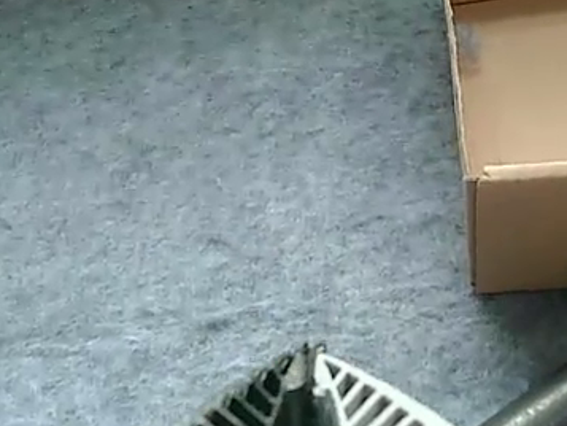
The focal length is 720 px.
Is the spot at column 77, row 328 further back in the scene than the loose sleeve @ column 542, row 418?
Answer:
Yes.
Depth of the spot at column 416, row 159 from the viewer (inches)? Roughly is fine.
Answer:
~10 inches.
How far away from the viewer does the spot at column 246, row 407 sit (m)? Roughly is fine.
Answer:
~0.11 metres.
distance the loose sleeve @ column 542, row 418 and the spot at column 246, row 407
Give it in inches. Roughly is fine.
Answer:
~4 inches.
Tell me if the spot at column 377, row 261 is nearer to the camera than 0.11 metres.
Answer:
No.
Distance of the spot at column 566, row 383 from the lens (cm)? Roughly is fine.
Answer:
~17 centimetres.
